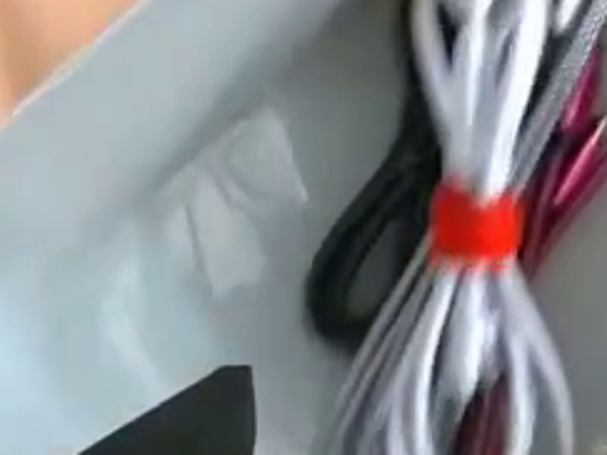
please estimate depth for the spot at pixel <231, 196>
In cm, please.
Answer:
Roughly 21.3 cm.
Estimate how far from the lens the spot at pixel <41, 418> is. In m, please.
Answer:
The spot at pixel <41, 418> sits about 0.210 m away.
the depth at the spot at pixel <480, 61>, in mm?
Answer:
It's about 156 mm away.
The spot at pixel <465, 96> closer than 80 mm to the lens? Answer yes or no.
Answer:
No
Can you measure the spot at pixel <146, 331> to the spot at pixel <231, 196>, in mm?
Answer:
Best guess: 41 mm.
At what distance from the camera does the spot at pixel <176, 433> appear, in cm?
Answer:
8.2 cm.
